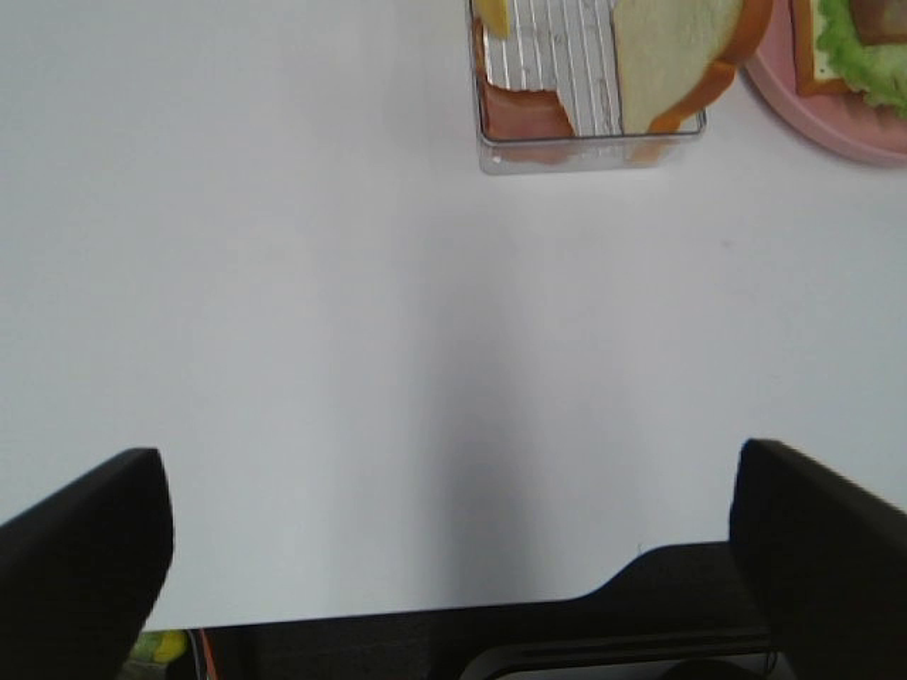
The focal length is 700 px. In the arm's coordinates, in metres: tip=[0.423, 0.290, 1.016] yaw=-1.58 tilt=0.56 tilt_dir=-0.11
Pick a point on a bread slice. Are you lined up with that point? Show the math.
Bread slice: pixel (682, 48)
Where the gripper would land: (406, 461)
Offset right in the picture ~ 0.143 m
Offset up in the picture ~ 0.224 m
Picture right, in the arm's axes = (cos(yaw), sin(yaw)) = (cos(-1.58), sin(-1.58)) = (-0.009, -1.000)
Picture up, in the arm's axes = (-sin(yaw), cos(yaw)) = (1.000, -0.009)
Move = offset right * picture right + offset up * picture up = 0.143 * (-0.009, -1.000) + 0.224 * (1.000, -0.009) = (0.223, -0.145) m
Target = tip + move = (0.423, 0.290) + (0.223, -0.145) = (0.646, 0.145) m
Distance to move = sqrt(0.223**2 + (-0.145)**2) = 0.266 m
Lined up (within 0.02 m)? 0.266 >= 0.02, so no
